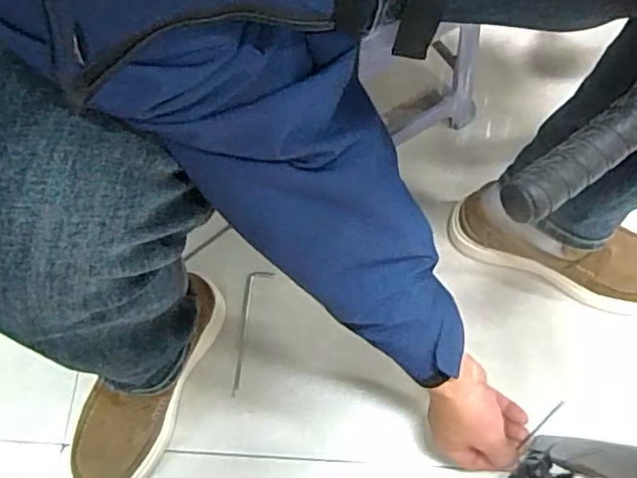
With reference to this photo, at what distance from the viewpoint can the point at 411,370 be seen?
1.808 feet

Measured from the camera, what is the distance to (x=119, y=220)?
0.973 feet

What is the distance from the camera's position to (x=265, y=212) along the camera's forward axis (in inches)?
14.83

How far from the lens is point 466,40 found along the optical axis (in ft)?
2.421

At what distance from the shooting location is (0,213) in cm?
27.2

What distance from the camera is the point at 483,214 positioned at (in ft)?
2.398

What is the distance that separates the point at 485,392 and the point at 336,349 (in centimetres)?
23.3

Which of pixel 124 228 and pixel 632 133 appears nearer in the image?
pixel 124 228

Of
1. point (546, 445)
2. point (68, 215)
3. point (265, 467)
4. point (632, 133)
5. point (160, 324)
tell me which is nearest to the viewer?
point (68, 215)

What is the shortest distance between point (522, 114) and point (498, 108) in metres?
0.037

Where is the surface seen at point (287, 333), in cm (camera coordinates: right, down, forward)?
(-3.9, 12.0, 77.2)

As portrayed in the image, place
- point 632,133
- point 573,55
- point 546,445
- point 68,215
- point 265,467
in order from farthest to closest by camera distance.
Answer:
point 573,55 → point 265,467 → point 546,445 → point 632,133 → point 68,215

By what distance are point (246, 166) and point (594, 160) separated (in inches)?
7.84

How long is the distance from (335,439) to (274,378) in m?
0.103

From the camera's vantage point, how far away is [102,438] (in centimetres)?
67.4

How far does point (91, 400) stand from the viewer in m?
0.697

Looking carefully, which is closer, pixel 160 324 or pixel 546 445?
pixel 160 324

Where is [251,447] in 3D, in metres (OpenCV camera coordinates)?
(-0.079, 0.246, 0.721)

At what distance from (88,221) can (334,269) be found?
18.8cm

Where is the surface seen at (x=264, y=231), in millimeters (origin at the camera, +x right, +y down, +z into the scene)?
(-35, -5, 392)

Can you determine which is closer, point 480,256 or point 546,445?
point 546,445

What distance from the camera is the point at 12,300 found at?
0.297 m

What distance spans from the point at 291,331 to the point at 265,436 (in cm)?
12.9
